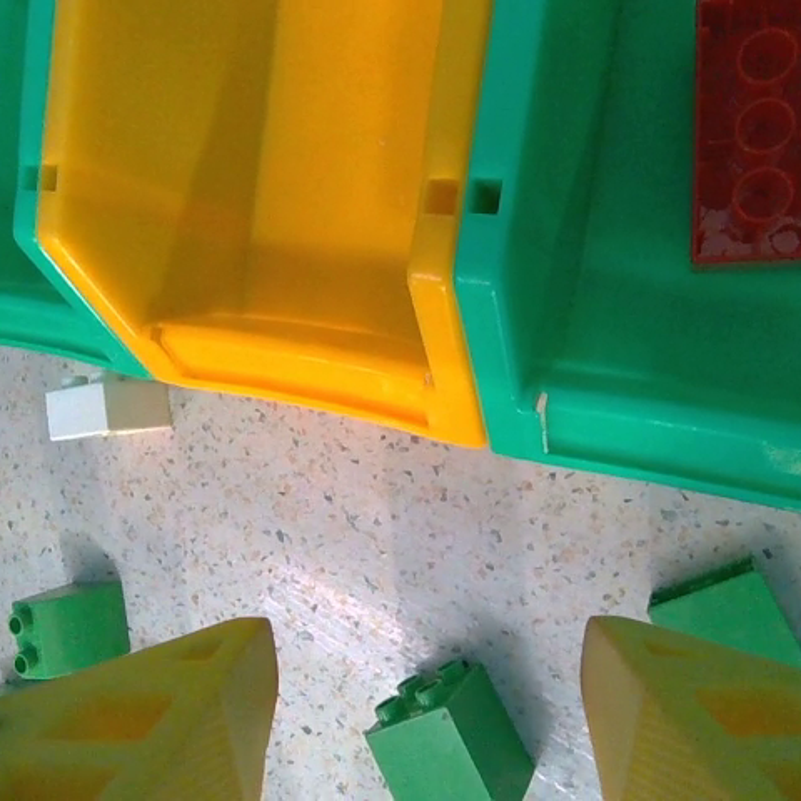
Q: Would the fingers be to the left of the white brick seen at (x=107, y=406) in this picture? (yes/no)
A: No.
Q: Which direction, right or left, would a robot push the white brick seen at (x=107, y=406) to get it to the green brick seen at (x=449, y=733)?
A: right
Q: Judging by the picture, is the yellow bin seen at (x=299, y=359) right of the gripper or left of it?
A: left
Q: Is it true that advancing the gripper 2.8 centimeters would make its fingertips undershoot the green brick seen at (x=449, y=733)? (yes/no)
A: Yes.
